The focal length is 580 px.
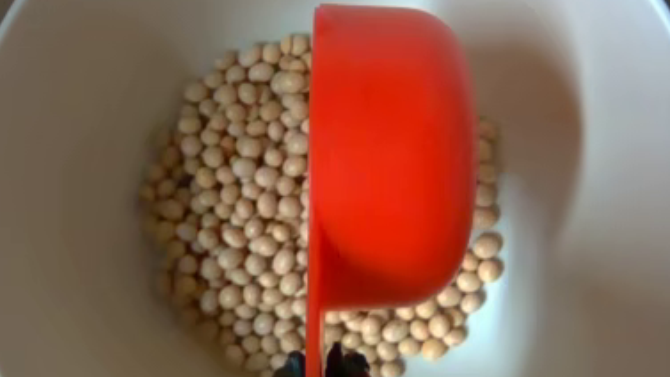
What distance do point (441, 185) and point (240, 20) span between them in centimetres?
10.0

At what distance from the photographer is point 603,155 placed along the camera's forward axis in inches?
5.53

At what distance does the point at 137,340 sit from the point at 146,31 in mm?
88

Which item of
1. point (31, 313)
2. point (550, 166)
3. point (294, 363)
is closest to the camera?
point (294, 363)

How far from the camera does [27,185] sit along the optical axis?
14.2 cm

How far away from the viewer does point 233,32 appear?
17.5 centimetres

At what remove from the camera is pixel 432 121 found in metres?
0.099

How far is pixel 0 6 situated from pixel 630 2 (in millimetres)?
237

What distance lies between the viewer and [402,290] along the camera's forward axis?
0.334 feet

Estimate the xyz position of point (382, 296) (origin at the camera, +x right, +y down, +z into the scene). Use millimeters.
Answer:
(8, 19, 102)

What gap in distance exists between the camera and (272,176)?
17.9cm

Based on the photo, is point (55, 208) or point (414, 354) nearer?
point (55, 208)

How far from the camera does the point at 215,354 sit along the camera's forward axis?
180 mm

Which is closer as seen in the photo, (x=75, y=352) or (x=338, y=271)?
(x=338, y=271)

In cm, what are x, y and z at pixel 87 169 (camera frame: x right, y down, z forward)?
(-7.0, -0.5, 15.9)

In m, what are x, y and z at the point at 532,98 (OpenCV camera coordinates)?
(0.054, -0.025, 0.162)

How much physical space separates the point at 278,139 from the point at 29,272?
0.080m

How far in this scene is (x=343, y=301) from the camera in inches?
3.96

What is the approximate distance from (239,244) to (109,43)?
69 millimetres

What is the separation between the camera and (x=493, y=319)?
17.6 centimetres

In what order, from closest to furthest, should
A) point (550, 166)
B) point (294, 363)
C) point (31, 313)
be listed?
1. point (294, 363)
2. point (31, 313)
3. point (550, 166)

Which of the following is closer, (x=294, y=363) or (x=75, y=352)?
(x=294, y=363)
